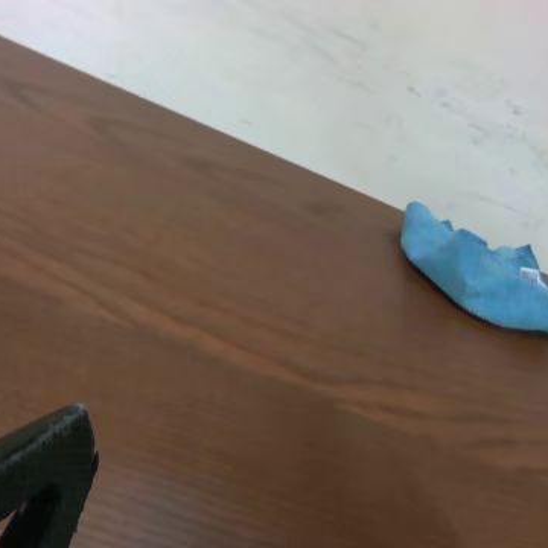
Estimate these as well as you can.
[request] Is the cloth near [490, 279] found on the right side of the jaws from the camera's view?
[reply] Yes.
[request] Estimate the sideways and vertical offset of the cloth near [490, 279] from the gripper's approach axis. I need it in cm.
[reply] 15.3 centimeters right and 13.3 centimeters down.
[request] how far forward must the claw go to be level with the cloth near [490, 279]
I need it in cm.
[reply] 35.9 centimeters.
